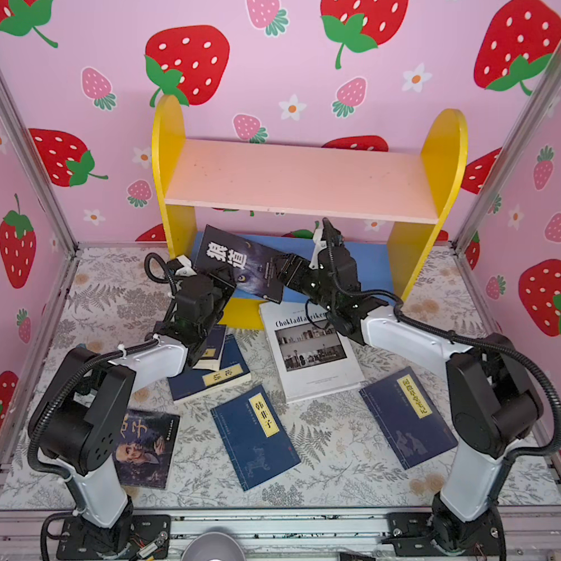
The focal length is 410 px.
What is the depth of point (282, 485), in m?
0.82
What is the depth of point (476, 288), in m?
1.20
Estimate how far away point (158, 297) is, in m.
1.12
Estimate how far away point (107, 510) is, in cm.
61.6
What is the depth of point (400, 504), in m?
0.80
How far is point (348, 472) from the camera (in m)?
0.83
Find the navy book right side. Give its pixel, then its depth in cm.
(399, 404), 90.6 cm
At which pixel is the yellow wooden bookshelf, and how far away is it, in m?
(190, 175), 0.793 m
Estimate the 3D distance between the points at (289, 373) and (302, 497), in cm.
25.3
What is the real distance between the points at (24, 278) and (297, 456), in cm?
79.8
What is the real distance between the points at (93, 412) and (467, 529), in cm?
59.7
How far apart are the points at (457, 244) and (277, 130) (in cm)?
68.7
